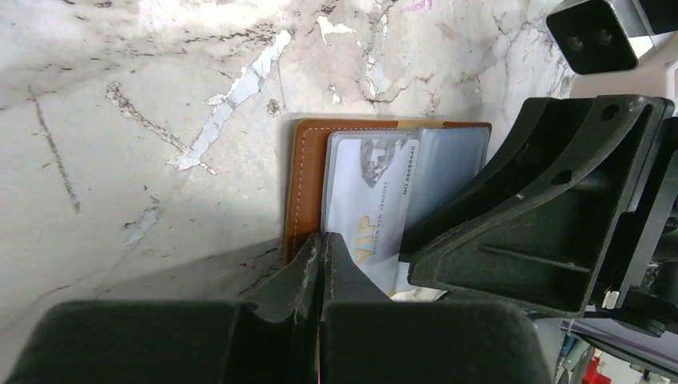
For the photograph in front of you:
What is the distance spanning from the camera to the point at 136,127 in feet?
0.315

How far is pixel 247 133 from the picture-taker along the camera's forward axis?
12.0cm

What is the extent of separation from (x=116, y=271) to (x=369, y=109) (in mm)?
116

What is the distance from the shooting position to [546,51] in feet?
0.968

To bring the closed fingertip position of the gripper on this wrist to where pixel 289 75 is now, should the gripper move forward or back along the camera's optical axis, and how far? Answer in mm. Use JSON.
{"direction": "back", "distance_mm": 23}

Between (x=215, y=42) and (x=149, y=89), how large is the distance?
0.081ft

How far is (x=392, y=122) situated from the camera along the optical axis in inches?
6.61

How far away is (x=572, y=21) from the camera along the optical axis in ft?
0.590

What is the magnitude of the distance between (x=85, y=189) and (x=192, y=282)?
0.045 m

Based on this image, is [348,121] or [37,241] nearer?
[37,241]

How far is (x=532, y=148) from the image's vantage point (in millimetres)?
185

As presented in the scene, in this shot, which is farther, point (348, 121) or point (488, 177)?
point (488, 177)

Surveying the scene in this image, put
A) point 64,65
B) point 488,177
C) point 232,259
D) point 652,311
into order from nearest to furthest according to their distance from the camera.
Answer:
point 64,65 → point 232,259 → point 488,177 → point 652,311

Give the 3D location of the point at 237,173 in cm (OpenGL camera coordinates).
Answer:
(-3.7, 0.8, -12.1)

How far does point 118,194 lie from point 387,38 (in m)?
0.125

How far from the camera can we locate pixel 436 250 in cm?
16.3

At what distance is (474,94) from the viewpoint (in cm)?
22.4

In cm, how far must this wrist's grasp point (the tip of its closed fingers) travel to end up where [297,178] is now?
3.1

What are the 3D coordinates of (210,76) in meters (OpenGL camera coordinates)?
(-0.041, 0.037, -0.107)

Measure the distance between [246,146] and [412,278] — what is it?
97mm

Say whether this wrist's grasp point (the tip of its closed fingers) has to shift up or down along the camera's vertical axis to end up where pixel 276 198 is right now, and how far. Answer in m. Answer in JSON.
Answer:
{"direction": "up", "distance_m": 0.018}

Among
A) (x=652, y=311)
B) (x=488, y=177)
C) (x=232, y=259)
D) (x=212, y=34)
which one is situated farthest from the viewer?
(x=652, y=311)

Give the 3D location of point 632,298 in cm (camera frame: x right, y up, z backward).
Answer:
(29.2, -10.3, -34.6)

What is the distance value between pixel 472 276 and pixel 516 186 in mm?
58

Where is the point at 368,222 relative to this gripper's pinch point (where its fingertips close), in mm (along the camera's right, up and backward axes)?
(20, 6, -17)

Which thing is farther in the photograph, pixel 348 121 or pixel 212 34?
pixel 348 121

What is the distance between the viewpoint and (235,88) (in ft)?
0.372
